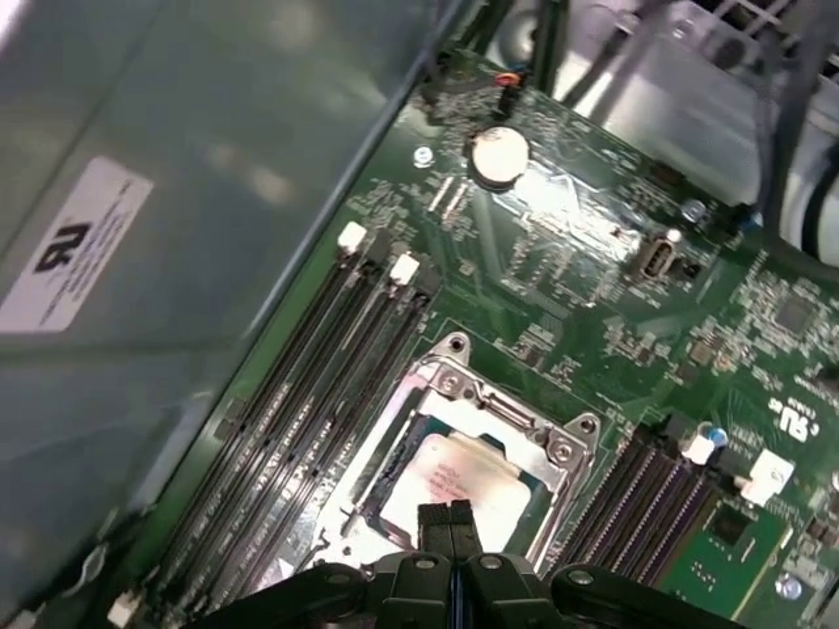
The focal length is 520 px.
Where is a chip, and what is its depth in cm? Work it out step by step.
Location: (729, 523)
Edge pixels: (720, 539), (737, 511)
Apparent span = sqrt((737 - 720)^2 + (539 - 511)^2) = 33 px
True span: about 1.1 cm
Distance = focal length * true span / apparent span = 520 * 1.1 / 33 = 17.3 cm
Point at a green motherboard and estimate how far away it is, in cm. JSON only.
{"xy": [712, 337], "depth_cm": 18.9}
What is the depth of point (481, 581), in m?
0.101
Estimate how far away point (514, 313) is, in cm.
18.9
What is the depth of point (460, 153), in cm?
19.1
